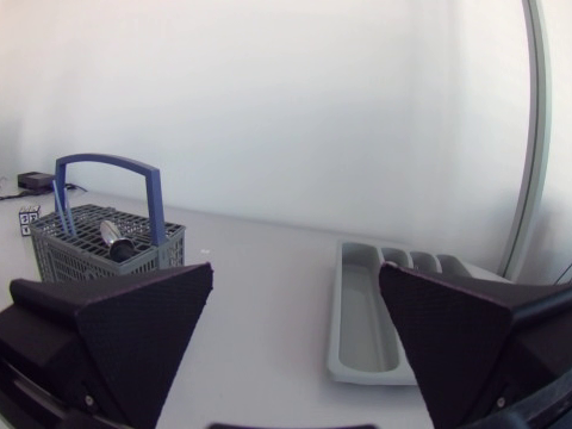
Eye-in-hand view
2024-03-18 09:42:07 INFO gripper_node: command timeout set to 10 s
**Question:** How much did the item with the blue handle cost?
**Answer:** The photo can't show its price.

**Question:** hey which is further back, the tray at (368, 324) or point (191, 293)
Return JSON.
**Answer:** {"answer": "tray at (368, 324)"}

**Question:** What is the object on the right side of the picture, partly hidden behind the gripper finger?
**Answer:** It is a grey cutlery tray with several compartments.

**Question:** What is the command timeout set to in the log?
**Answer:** 10 s

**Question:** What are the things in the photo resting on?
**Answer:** A plain, light-coloured flat surface.

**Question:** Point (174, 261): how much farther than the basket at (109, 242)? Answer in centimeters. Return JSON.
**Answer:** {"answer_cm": 8.6}

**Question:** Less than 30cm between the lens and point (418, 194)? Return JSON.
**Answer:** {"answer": false}

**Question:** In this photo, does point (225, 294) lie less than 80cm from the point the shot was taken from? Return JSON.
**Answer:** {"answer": true}

